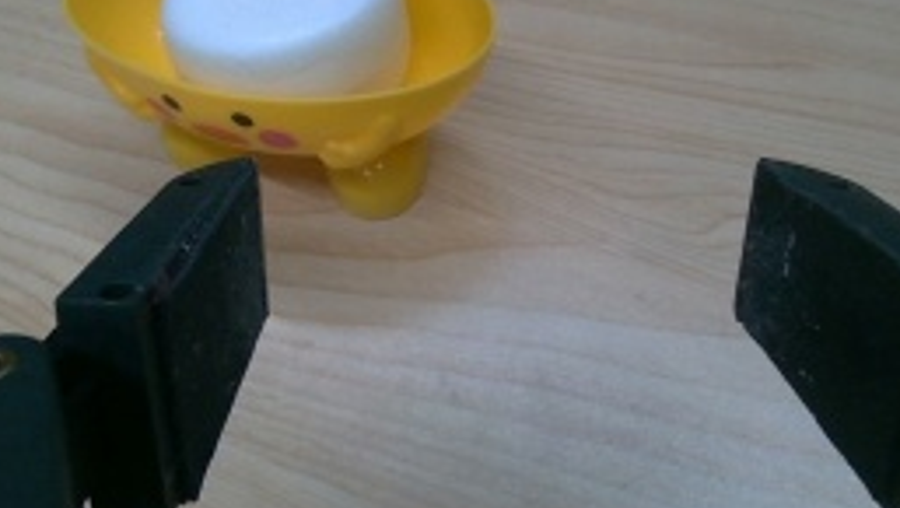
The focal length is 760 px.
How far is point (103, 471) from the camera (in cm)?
7.1
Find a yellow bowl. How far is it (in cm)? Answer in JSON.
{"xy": [446, 22], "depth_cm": 21.4}
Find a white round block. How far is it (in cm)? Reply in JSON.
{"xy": [288, 1], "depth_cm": 19.2}
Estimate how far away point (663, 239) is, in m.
0.22
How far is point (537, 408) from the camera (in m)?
0.19
